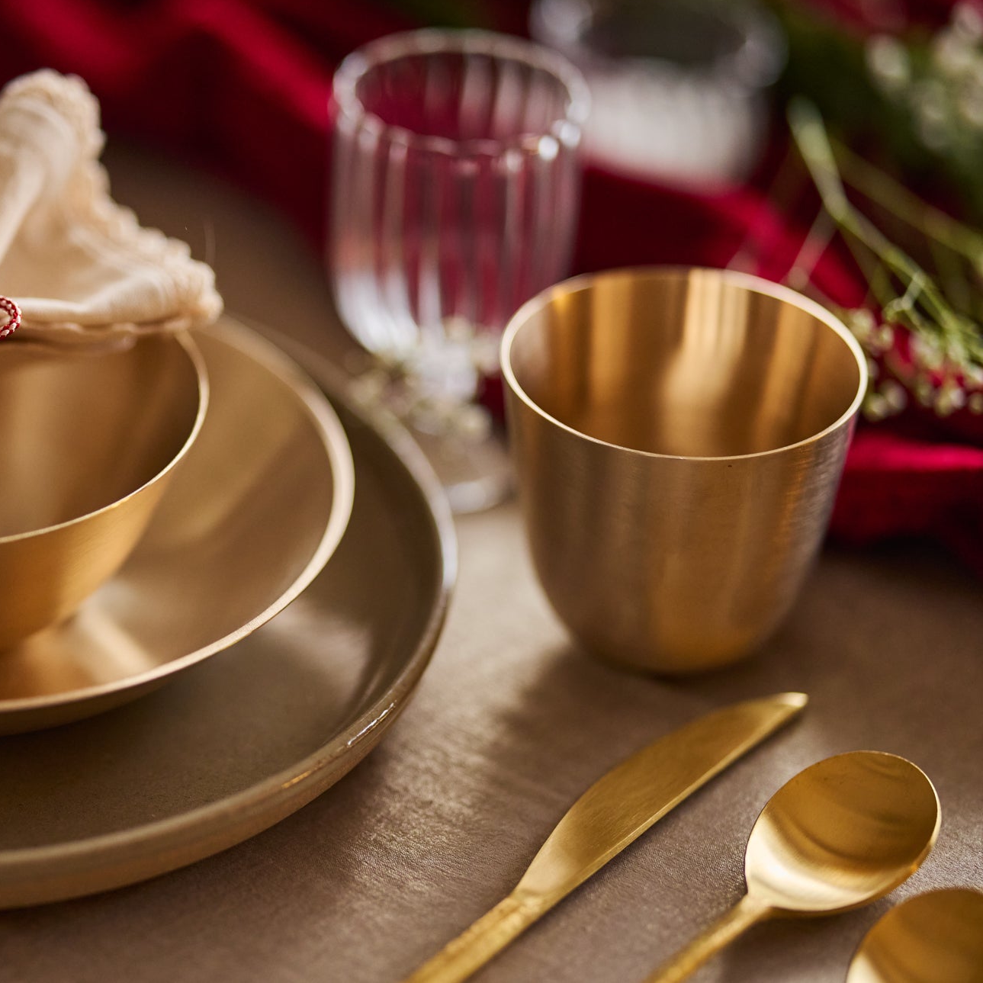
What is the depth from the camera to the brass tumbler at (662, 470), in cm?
91.4
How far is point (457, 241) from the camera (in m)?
1.014
